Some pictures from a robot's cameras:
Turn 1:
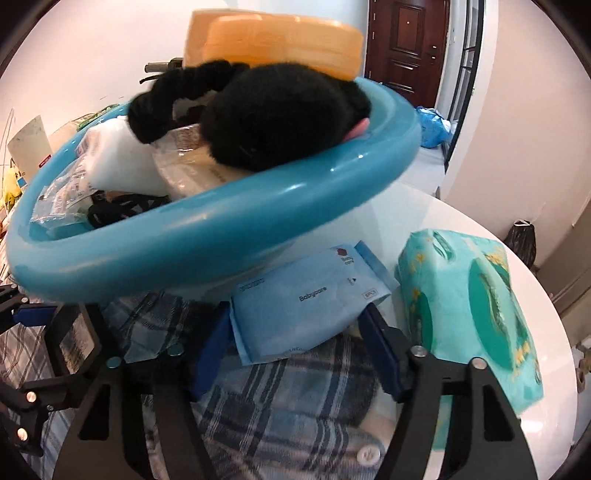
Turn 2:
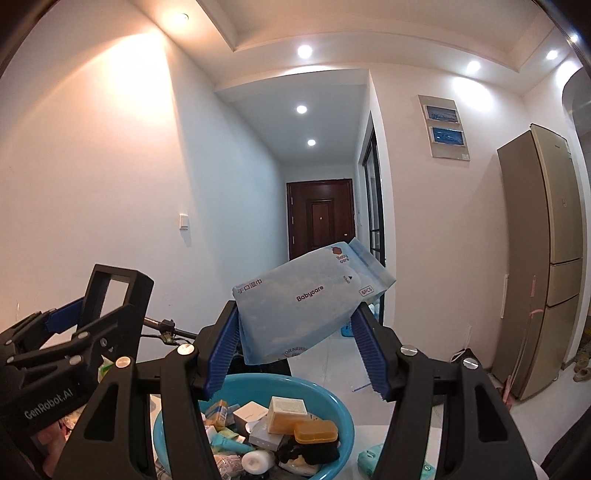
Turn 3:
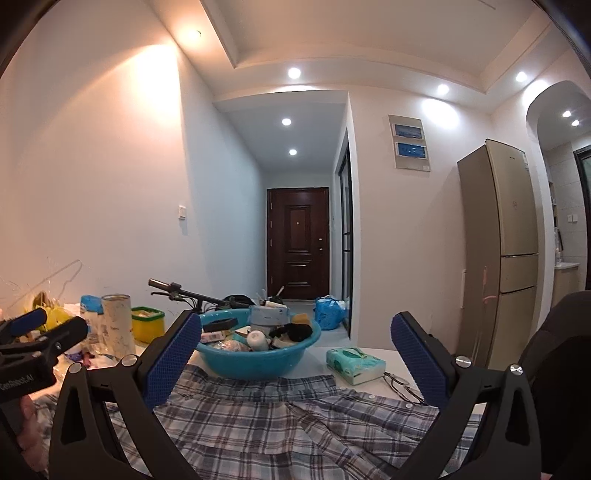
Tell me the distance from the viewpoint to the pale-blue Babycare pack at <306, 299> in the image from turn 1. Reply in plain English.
The pale-blue Babycare pack at <306, 299> in the image from turn 1 is at a depth of 0.107 metres.
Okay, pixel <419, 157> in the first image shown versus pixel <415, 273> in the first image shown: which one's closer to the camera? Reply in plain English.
Of pixel <419, 157> in the first image shown and pixel <415, 273> in the first image shown, the one in front from the camera's view is pixel <415, 273> in the first image shown.
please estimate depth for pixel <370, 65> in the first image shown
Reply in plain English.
Measured from the camera, pixel <370, 65> in the first image shown is 2.537 metres away.
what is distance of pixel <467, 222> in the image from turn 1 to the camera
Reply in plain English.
In camera coordinates, pixel <467, 222> in the image from turn 1 has a depth of 0.183 metres.
